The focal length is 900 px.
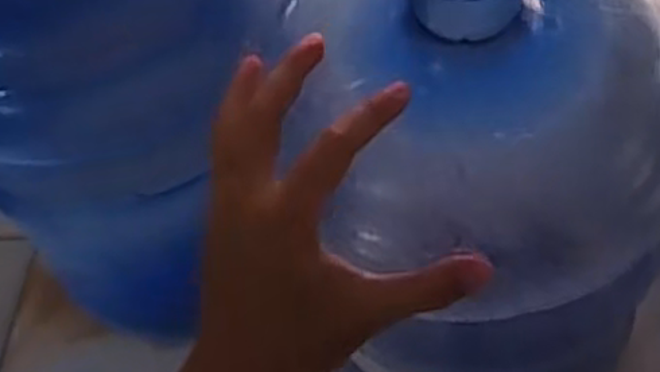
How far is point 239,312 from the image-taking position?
445 mm

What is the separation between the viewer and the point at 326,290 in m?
0.427

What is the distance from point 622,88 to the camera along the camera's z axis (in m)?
0.439

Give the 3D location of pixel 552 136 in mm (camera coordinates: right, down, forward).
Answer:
(108, -24, 428)

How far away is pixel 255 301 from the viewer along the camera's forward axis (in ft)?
1.442

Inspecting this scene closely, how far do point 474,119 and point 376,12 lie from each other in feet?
0.272

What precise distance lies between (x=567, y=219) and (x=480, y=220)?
0.147 ft

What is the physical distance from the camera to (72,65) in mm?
578

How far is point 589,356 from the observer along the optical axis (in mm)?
639

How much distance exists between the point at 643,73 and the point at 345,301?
18.8 centimetres

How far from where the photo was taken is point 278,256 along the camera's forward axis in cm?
43.2

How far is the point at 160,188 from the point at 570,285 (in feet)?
0.977

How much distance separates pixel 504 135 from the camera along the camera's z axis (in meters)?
0.425

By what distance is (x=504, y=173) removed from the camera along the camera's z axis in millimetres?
426

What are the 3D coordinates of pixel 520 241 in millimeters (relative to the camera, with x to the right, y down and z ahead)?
(93, 27, 432)

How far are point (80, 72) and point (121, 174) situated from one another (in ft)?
0.257

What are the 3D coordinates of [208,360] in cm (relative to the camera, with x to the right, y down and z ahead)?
(-5.6, 8.2, 45.0)

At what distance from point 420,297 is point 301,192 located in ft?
0.243
